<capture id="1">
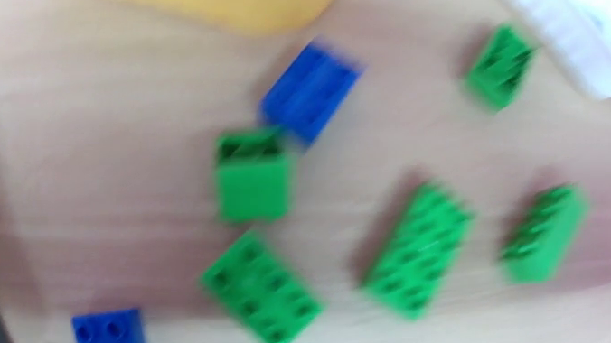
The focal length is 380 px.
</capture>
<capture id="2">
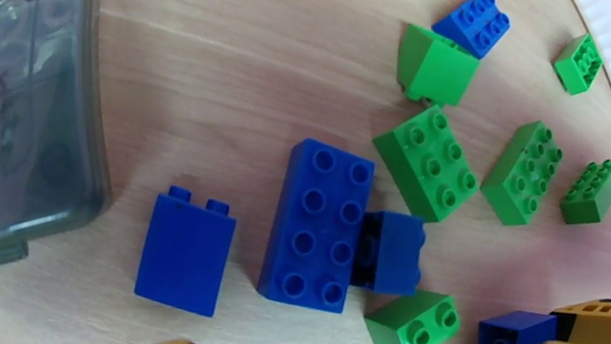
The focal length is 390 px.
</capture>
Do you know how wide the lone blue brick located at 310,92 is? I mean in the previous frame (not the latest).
3.0 cm
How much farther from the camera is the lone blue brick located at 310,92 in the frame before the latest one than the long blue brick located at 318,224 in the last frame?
3.1 cm
